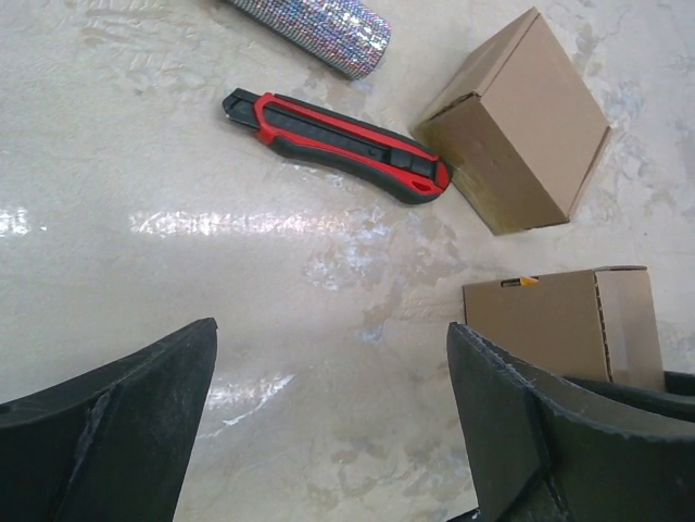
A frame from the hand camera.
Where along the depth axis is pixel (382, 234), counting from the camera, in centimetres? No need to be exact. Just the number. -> 29
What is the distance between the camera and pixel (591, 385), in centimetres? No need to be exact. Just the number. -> 22
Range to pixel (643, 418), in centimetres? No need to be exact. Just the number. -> 7
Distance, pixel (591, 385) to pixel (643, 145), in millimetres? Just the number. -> 356
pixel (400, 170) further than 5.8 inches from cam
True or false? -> True.
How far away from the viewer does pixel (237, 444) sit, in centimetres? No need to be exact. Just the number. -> 23
